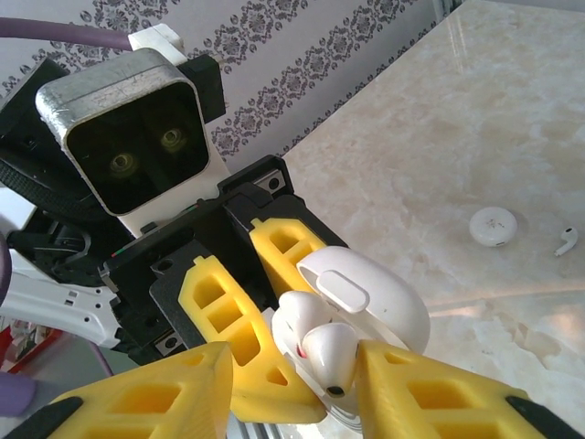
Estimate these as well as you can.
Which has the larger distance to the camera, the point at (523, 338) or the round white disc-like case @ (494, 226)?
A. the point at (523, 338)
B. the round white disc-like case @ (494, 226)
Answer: B
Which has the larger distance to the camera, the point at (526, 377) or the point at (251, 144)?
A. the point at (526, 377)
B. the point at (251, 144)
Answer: B
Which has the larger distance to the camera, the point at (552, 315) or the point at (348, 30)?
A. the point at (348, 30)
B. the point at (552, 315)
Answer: A
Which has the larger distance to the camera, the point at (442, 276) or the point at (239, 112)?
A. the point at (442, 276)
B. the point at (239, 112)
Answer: B
